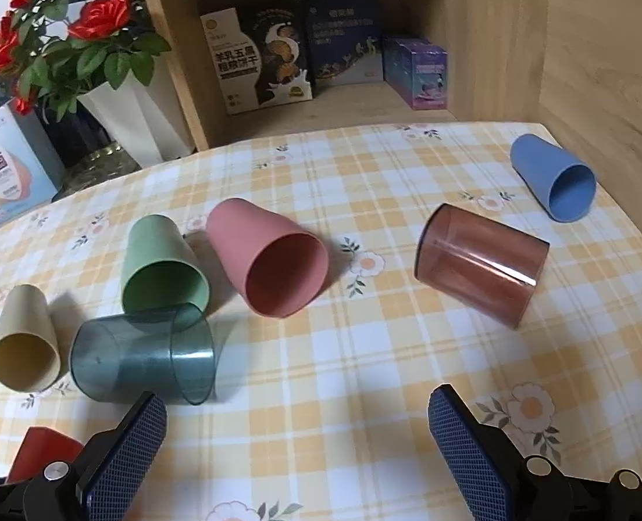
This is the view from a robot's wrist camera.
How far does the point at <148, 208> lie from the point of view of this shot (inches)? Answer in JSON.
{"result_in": 16.8}
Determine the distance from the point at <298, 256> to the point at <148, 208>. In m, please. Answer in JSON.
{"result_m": 0.249}
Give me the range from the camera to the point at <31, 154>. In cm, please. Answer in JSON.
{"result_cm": 51.4}
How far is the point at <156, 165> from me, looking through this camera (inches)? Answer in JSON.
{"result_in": 20.0}
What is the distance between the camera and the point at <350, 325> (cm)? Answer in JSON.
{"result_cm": 27.0}
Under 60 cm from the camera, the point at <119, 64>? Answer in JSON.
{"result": true}
